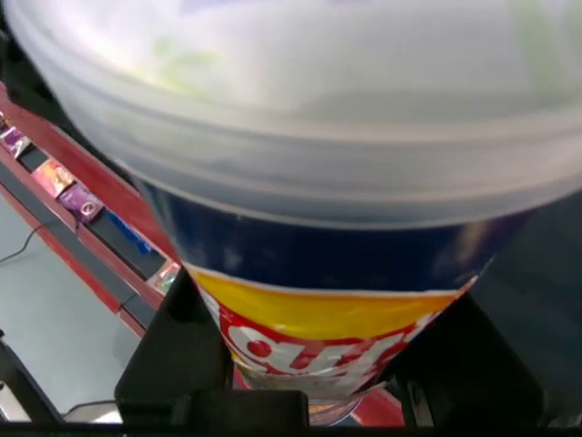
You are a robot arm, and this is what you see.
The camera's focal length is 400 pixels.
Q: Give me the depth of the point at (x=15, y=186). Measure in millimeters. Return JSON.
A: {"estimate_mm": 1405}
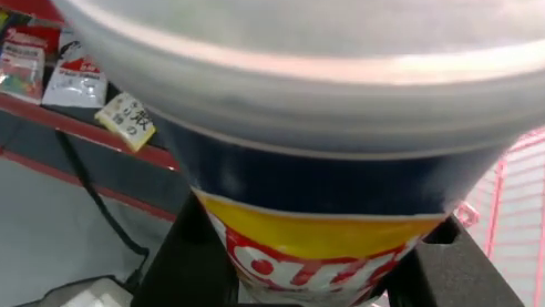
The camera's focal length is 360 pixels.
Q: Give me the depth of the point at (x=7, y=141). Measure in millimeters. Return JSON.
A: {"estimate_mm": 1173}
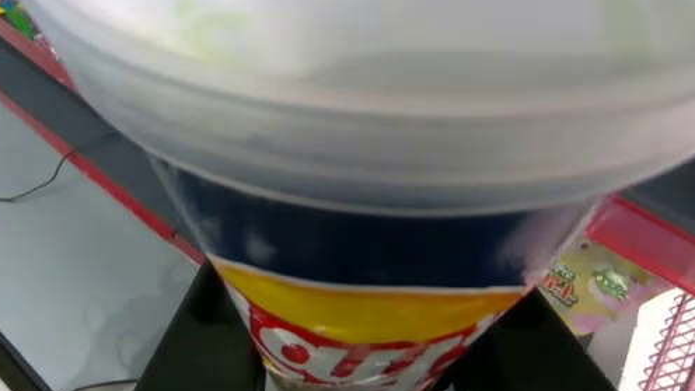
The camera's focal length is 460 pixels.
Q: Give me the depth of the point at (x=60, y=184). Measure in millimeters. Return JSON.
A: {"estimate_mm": 1347}
